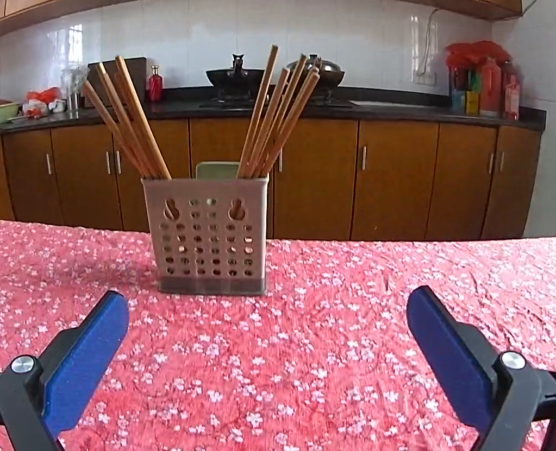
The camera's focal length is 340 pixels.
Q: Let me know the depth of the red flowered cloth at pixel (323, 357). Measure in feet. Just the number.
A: 1.0
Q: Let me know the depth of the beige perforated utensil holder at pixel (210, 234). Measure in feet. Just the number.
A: 1.2
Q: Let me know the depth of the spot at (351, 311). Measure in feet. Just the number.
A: 1.2
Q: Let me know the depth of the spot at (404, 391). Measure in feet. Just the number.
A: 0.8
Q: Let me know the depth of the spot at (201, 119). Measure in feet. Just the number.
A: 4.6
